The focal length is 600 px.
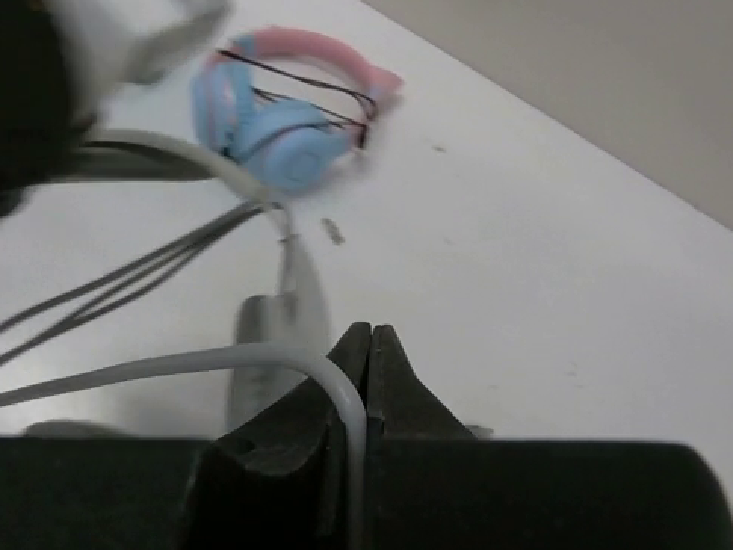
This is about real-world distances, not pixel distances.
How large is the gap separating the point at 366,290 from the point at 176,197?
0.636 feet

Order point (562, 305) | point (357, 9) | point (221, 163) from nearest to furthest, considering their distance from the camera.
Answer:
point (221, 163) → point (562, 305) → point (357, 9)

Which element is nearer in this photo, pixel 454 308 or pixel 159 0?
pixel 159 0

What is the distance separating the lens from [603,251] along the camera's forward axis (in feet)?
2.032

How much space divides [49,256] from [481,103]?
1.576 feet

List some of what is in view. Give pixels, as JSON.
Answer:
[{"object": "thin grey cable", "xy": [201, 363]}]

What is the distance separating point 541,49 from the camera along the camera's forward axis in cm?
64.9

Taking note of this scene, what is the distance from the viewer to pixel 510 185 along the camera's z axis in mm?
638

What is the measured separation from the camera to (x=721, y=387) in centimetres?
56.8

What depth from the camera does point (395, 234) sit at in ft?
1.893

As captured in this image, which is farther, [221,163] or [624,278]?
[624,278]

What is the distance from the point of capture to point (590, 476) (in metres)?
0.032

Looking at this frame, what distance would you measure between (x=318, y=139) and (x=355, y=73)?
0.148 m

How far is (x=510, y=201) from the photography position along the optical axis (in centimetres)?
62.7

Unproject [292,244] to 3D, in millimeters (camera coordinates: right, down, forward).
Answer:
(-67, -28, 544)

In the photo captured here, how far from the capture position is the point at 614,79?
24.66 inches

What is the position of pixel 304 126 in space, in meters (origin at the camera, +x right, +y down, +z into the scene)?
(-0.054, -0.131, 0.522)

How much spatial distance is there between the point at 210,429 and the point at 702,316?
1.634 feet
